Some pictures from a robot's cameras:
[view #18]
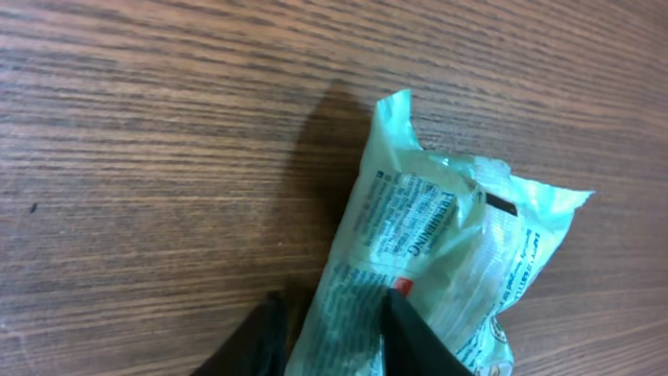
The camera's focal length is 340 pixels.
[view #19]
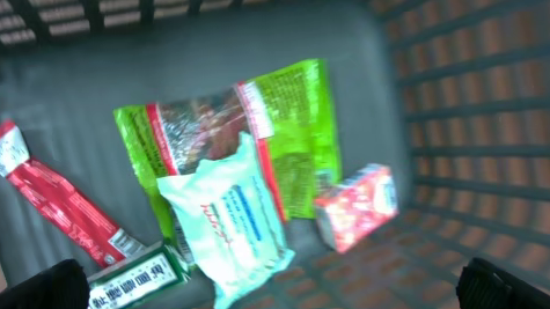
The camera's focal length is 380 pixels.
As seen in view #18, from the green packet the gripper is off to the left.
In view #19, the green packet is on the left.
